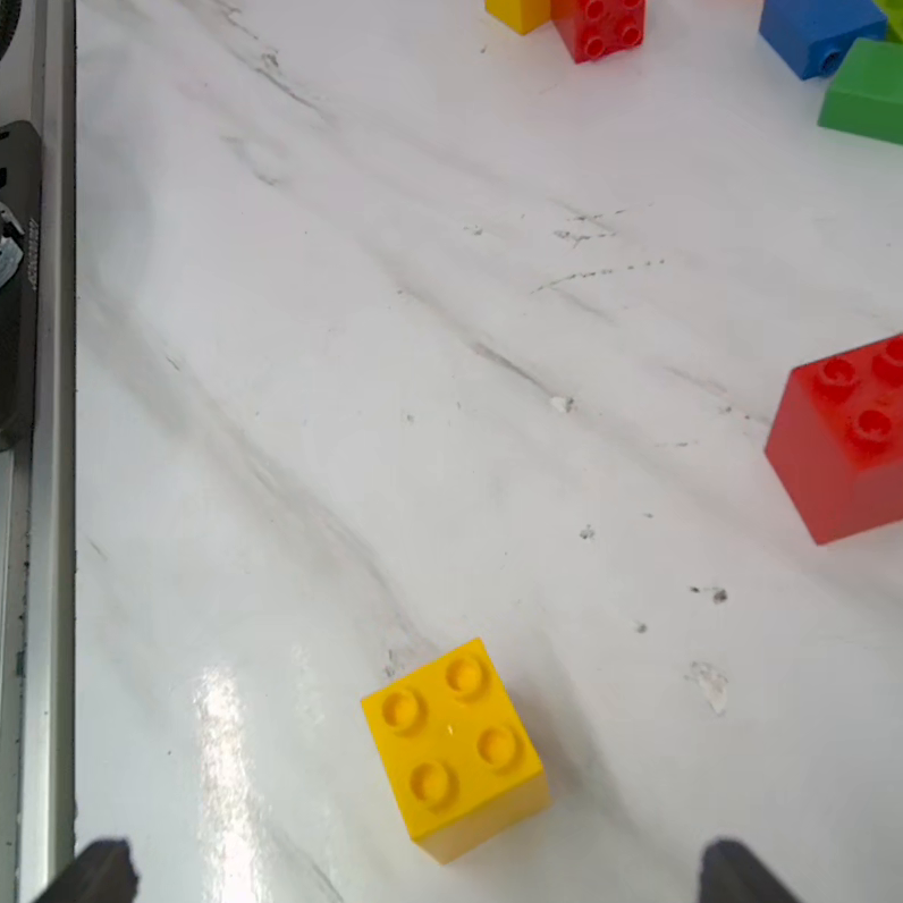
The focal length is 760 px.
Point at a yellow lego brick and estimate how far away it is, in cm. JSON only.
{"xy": [455, 750], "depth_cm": 16.8}
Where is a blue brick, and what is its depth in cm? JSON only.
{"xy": [818, 13], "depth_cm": 30.3}
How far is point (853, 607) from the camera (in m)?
0.203
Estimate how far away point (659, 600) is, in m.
0.214
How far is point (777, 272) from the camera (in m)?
0.263
